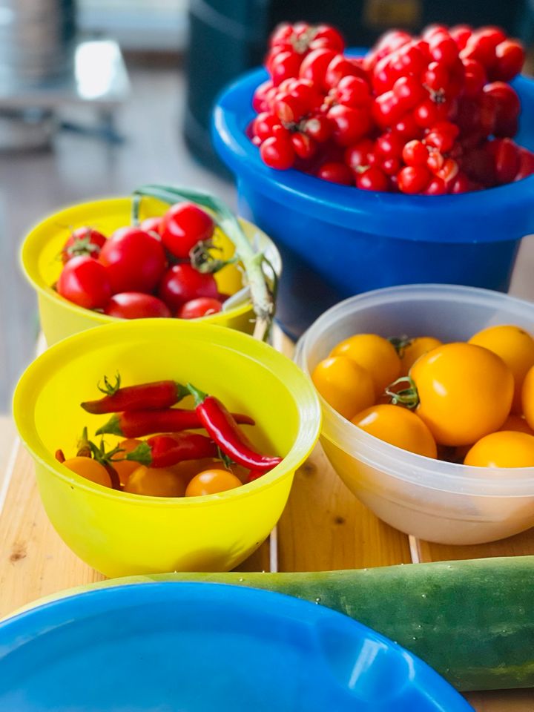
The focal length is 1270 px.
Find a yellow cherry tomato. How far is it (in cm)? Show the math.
Pixel: (462, 391)
Edge pixels: (438, 347), (486, 434)
Span in pixels = sqrt((486 - 438)^2 + (434 - 347)^2) = 99 px
Real span: about 5.5 cm
Depth = focal length * real span / span in pixels = 1270 * 5.5 / 99 = 70.6 cm
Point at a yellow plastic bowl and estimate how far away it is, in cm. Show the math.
Pixel: (147, 517)
Edge pixels: (29, 450), (318, 432)
Span in pixels = sqrt((318 - 29)^2 + (450 - 432)^2) = 290 px
Real span: about 15.1 cm
Depth = focal length * real span / span in pixels = 1270 * 15.1 / 290 = 66.1 cm
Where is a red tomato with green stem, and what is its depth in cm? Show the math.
Pixel: (133, 260)
Edge pixels: (117, 230), (149, 291)
Span in pixels = sqrt((149 - 117)^2 + (291 - 230)^2) = 69 px
Real span: about 4.3 cm
Depth = focal length * real span / span in pixels = 1270 * 4.3 / 69 = 79.1 cm
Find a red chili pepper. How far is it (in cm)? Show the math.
Pixel: (157, 423)
Edge pixels: (96, 432), (251, 418)
Span in pixels = sqrt((251 - 96)^2 + (432 - 418)^2) = 156 px
Real span: about 8.5 cm
Depth = focal length * real span / span in pixels = 1270 * 8.5 / 156 = 69.2 cm
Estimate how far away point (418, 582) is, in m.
0.639
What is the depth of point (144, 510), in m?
0.610
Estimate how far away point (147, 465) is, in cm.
67.8
